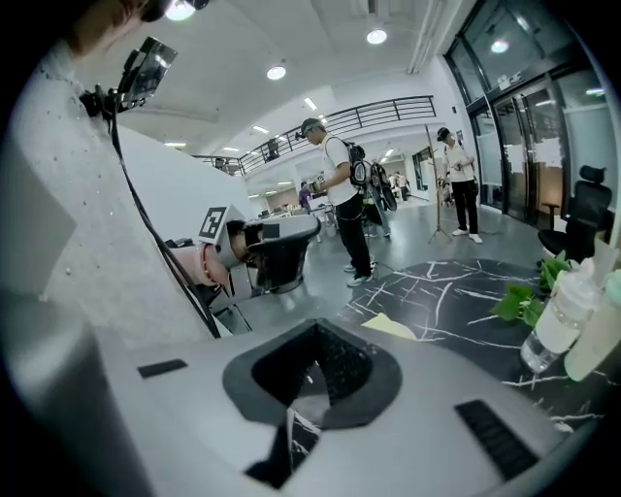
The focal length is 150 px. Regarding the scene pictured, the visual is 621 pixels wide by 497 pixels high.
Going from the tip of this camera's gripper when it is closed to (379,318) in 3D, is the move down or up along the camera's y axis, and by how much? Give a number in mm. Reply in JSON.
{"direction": "down", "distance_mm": 118}

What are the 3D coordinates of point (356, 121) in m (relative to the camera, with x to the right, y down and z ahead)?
(1.383, -4.239, 3.940)

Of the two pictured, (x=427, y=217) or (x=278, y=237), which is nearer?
(x=278, y=237)

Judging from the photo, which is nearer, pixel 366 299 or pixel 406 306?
pixel 406 306

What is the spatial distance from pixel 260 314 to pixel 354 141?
5403mm

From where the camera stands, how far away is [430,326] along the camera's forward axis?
0.850 feet

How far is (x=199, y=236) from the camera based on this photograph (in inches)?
7.73

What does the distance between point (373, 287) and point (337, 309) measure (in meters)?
1.049

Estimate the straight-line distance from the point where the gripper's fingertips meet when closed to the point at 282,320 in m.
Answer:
1.514

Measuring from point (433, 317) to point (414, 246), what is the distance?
2251mm

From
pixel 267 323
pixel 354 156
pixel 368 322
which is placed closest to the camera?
pixel 368 322

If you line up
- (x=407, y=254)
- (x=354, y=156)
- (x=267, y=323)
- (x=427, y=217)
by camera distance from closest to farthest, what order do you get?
(x=354, y=156)
(x=267, y=323)
(x=407, y=254)
(x=427, y=217)

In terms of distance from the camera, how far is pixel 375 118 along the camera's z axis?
3.544m

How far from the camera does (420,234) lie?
2.408 meters

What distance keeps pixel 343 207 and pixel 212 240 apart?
1304 mm

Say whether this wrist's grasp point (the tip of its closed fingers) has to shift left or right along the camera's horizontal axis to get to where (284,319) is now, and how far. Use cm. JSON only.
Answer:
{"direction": "left", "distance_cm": 30.8}

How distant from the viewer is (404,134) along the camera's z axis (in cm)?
353.2

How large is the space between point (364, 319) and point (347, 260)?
1.939m

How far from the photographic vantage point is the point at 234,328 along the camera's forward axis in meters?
1.382

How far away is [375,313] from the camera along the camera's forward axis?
353 mm

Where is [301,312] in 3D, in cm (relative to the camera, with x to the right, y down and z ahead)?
(-14.7, 67.2, 146.2)

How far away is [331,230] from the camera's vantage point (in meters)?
3.662

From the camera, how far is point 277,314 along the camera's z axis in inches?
58.53

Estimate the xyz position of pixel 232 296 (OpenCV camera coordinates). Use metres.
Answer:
(-0.122, 0.072, 0.194)

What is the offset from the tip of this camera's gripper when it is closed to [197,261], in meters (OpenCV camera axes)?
(-0.180, -0.031, 0.090)

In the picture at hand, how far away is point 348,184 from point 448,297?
1.218m

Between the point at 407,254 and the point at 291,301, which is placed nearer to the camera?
the point at 291,301
